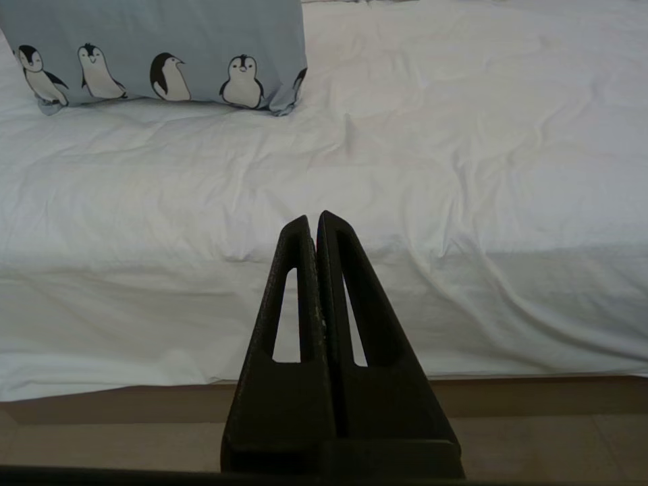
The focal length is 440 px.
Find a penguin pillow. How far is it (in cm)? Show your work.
Location: (102, 49)
Endpoints: (16, 57), (305, 57)
Span in the image = 305 - 16 = 289 px
Physical span ≈ 46.3 cm
Distance = focal length · physical span / span in the image = 440 · 46.3 / 289 = 70.5 cm
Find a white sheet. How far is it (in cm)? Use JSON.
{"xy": [60, 237], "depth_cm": 55.2}
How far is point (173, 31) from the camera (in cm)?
62.3
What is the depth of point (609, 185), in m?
0.573
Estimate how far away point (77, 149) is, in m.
0.665
